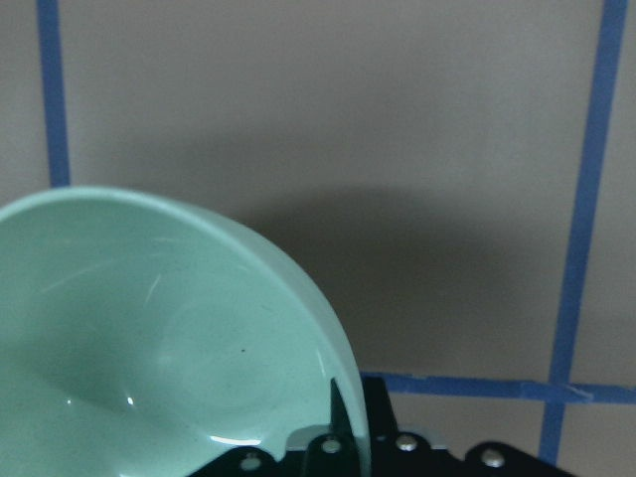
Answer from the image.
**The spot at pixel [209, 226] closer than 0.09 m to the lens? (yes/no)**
No

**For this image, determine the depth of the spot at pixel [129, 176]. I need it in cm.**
About 21.1 cm

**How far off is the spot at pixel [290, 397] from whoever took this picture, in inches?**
About 7.5 in

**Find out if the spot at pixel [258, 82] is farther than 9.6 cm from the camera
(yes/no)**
Yes

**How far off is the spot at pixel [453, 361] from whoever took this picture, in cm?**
About 21.9 cm

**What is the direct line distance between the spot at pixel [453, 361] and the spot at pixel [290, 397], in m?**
About 0.081 m

